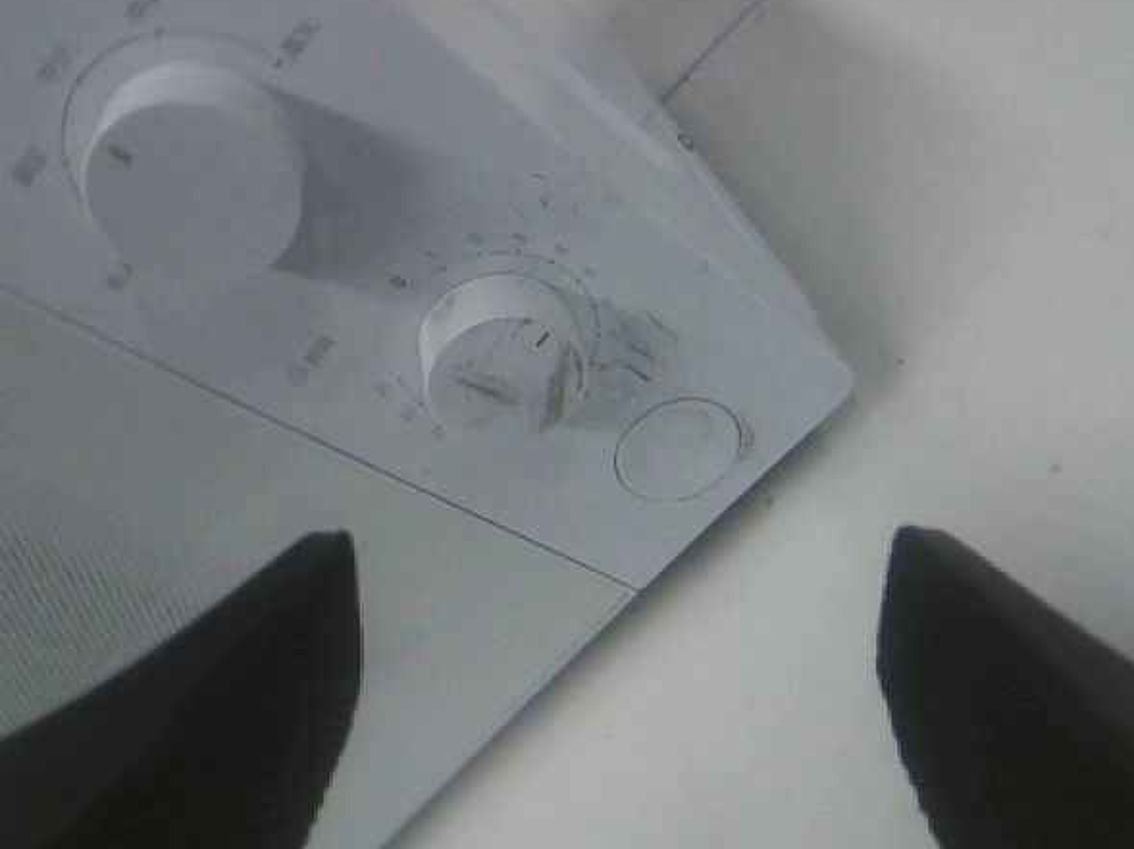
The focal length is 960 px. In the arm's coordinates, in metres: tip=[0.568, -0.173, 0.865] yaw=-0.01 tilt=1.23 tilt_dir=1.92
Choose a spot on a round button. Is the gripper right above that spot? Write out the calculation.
Round button: pixel (678, 449)
Where the gripper would land: (1068, 817)
Error right in the picture ≈ -0.058 m
Error up in the picture ≈ 0.094 m
Picture right, in the arm's axes = (cos(yaw), sin(yaw)) = (cos(-0.01), sin(-0.01)) = (1.000, -0.010)
Picture up, in the arm's axes = (-sin(yaw), cos(yaw)) = (0.010, 1.000)
Move = error right × picture right + error up × picture up = -0.058 × (1.000, -0.010) + 0.094 × (0.010, 1.000) = (-0.057, 0.095) m
New position = tip + move = (0.568, -0.173) + (-0.057, 0.095) = (0.511, -0.078) m
Length of the move = √((-0.057)² + 0.095²) = 0.111 m
Lined up (within 0.02 m)? 0.111 ≥ 0.02, so no
